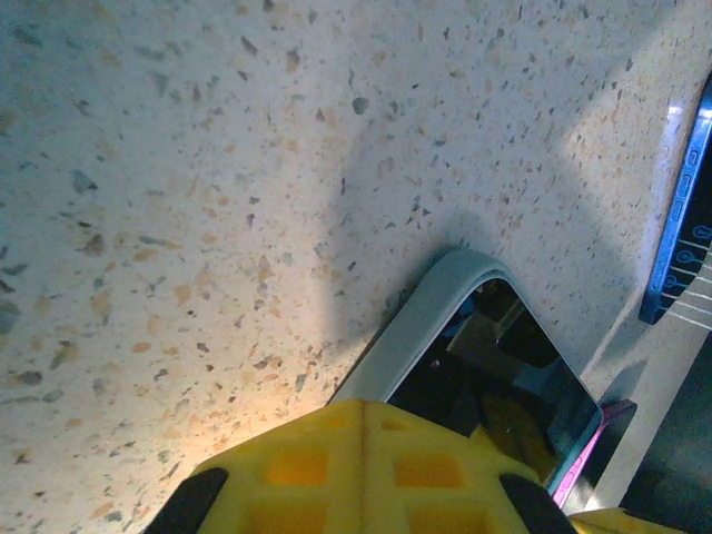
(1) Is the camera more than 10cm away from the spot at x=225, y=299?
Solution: no
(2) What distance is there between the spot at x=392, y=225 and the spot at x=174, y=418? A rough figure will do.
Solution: about 6cm
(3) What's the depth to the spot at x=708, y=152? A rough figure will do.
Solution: about 20cm
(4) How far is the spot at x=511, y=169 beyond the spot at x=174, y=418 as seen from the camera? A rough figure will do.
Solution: about 4cm
